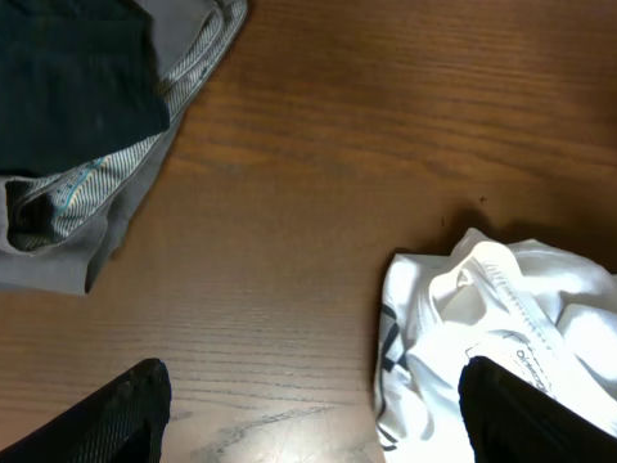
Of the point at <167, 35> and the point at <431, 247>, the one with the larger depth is the point at <431, 247>.
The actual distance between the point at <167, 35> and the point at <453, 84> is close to 21.8 cm.
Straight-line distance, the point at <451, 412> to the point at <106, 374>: 24.9 cm.
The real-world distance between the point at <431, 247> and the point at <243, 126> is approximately 17.5 cm.
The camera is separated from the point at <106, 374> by 31.0 cm.
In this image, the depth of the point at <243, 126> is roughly 32.0 cm.
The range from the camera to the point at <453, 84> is 33.5 cm.
